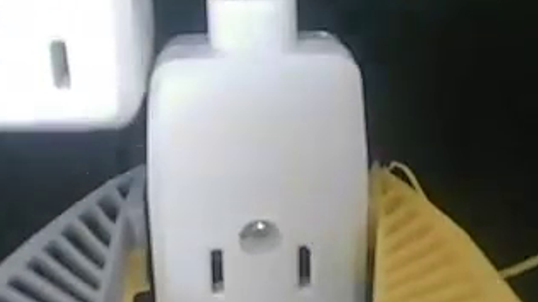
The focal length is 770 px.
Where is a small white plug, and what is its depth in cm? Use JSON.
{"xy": [257, 185], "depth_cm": 10.6}
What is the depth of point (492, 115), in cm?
11.5
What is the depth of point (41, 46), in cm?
8.8
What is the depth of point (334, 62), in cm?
10.1
